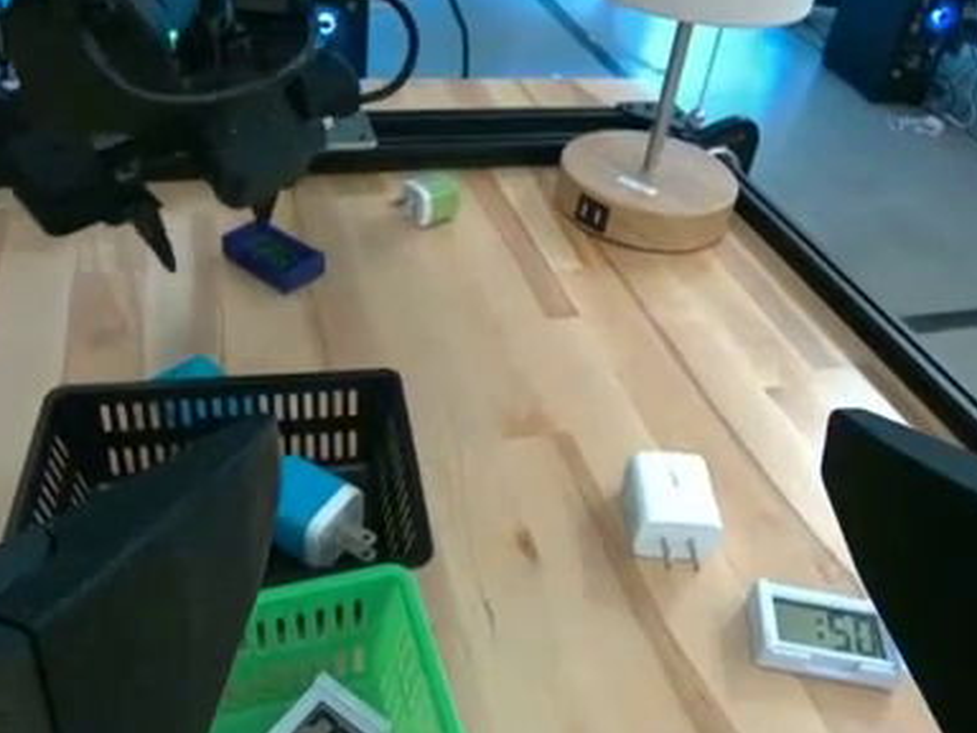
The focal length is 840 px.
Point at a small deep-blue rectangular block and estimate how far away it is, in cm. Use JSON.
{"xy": [265, 250], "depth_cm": 53.5}
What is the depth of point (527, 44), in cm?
333.9
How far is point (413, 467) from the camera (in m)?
0.348
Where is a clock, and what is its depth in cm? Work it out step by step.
Location: (820, 637)
Edges: (819, 675), (834, 595)
Span in the image = sqrt((834 - 819)**2 + (675 - 595)**2) = 81 px
Actual span ~ 3.6 cm
Depth = focal length * actual span / span in the image = 840 * 3.6 / 81 = 37.3 cm
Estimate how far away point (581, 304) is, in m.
0.550
